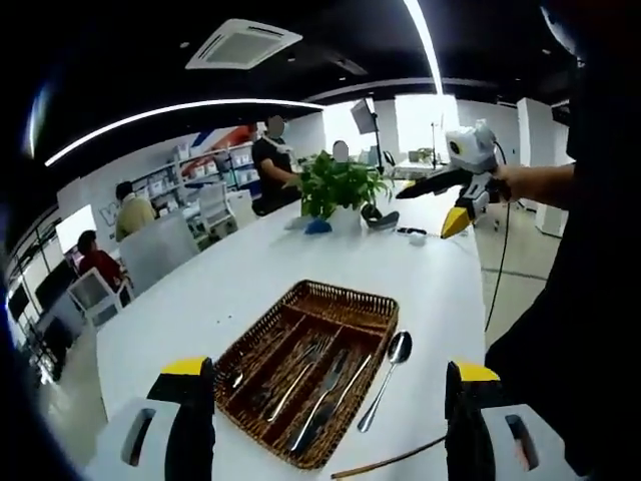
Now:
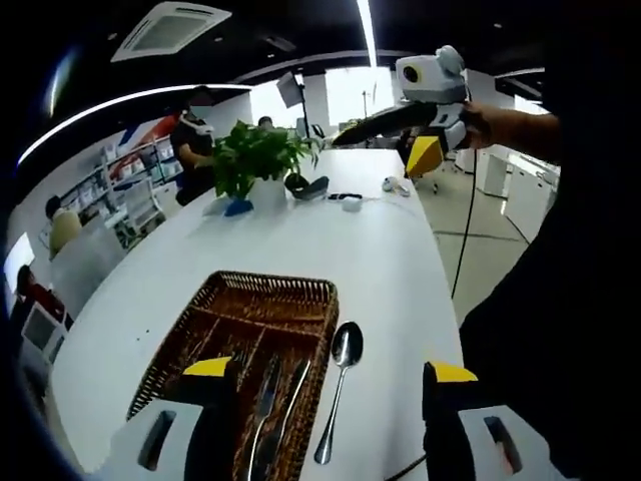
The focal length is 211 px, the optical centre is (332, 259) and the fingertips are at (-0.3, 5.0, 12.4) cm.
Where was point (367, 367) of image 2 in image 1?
[411, 366]
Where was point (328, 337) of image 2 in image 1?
[387, 339]
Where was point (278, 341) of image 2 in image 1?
[348, 338]
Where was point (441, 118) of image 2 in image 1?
[472, 189]
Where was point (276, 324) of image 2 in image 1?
[351, 325]
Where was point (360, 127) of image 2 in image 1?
[419, 184]
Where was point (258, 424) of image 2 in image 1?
[321, 395]
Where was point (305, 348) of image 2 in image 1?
[369, 345]
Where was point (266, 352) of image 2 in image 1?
[338, 344]
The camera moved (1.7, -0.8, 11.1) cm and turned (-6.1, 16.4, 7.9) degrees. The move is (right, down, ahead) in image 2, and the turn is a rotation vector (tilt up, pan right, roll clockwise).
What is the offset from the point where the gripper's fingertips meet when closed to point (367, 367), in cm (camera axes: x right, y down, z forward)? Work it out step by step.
In image 1: (411, 366)
Lens distortion: too large to triangulate
Depth ≈ 25.7 cm
Right of the camera ≈ 4.7 cm
Down from the camera ≈ 14.7 cm
Offset = (right, down, depth) - fingertips = (4.7, 14.7, 25.7) - (-0.3, 5.0, 12.4) = (5.0, 9.7, 13.3) cm
Between the fingers? no
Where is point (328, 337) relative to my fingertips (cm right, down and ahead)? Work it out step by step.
In image 1: (387, 339)
Lens distortion: too large to triangulate
Depth ≈ 26.7 cm
Right of the camera ≈ -0.6 cm
Down from the camera ≈ 10.3 cm
Offset = (right, down, depth) - fingertips = (-0.6, 10.3, 26.7) - (-0.3, 5.0, 12.4) = (-0.3, 5.3, 14.3) cm
Between the fingers? no
